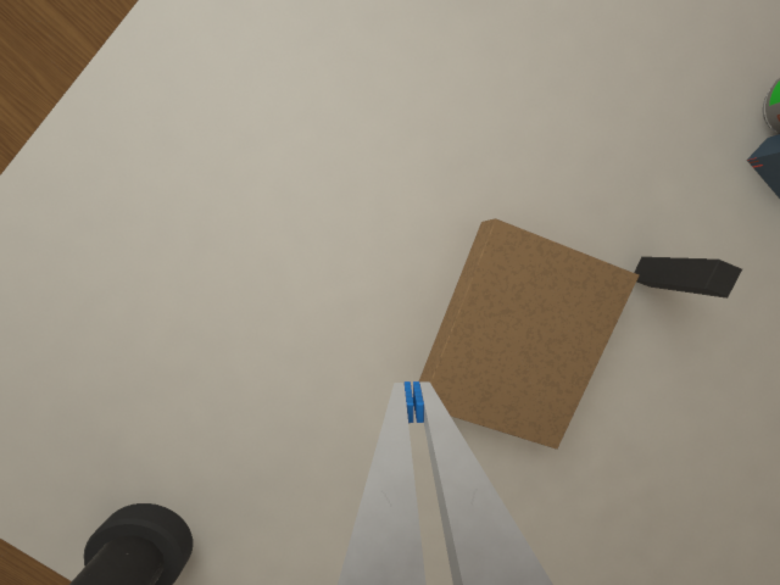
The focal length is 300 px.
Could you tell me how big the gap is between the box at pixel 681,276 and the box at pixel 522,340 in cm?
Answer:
2.3
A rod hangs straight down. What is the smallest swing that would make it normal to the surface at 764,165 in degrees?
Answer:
90
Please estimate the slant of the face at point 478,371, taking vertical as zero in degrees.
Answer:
90
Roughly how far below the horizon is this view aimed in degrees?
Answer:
81
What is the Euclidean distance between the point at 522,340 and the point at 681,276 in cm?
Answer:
13.7
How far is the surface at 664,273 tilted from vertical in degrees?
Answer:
0
